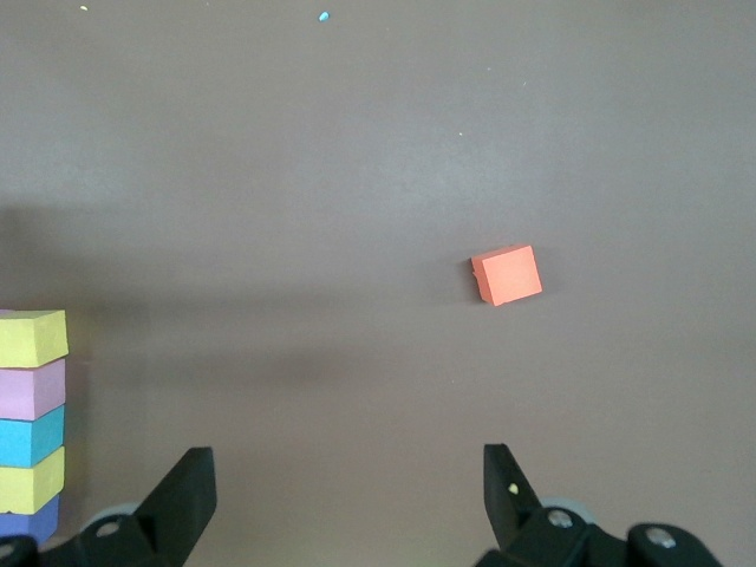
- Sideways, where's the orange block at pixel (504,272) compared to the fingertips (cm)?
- right by 16.3 centimetres
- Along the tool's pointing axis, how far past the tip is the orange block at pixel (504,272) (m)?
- roughly 0.387 metres
